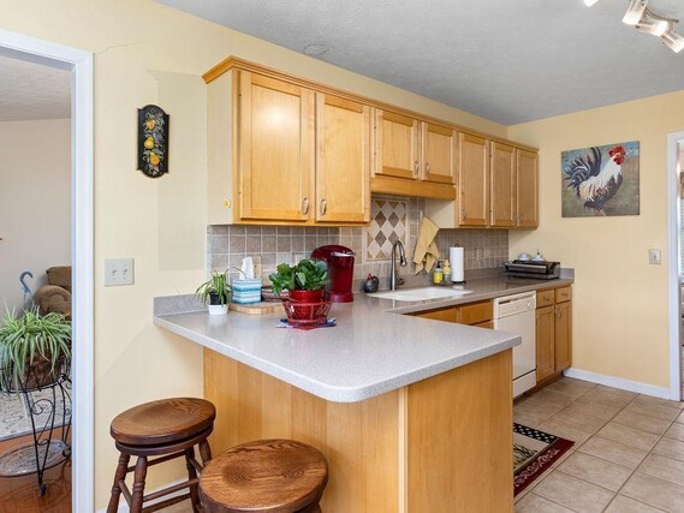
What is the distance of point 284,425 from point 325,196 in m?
1.21

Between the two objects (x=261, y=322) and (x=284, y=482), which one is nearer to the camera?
(x=284, y=482)

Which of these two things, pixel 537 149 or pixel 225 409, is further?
pixel 537 149

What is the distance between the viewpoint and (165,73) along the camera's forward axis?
2082 millimetres

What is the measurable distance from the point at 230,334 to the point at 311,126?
120 centimetres

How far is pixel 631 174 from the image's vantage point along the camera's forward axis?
11.3 feet

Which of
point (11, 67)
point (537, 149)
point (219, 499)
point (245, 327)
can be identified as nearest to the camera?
point (219, 499)

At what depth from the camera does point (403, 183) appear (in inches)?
109

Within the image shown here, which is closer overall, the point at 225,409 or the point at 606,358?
the point at 225,409

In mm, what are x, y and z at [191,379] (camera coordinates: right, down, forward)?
(-767, 627, 2171)

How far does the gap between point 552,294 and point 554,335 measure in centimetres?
35

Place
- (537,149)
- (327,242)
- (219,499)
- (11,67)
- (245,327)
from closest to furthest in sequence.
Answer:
1. (219,499)
2. (245,327)
3. (327,242)
4. (11,67)
5. (537,149)

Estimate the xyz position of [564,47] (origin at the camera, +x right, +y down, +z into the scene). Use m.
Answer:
(1.33, -1.25, 2.48)

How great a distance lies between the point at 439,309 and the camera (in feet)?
8.35

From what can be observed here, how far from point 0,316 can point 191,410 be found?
501cm

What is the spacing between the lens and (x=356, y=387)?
1.04 m

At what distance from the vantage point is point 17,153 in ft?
17.9

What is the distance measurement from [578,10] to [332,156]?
144 centimetres

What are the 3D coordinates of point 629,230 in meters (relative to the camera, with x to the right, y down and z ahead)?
(2.43, -0.22, 3.47)

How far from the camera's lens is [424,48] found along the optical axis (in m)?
2.51

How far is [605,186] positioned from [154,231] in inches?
141

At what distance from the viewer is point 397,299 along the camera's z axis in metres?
2.63

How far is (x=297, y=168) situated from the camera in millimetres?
2203
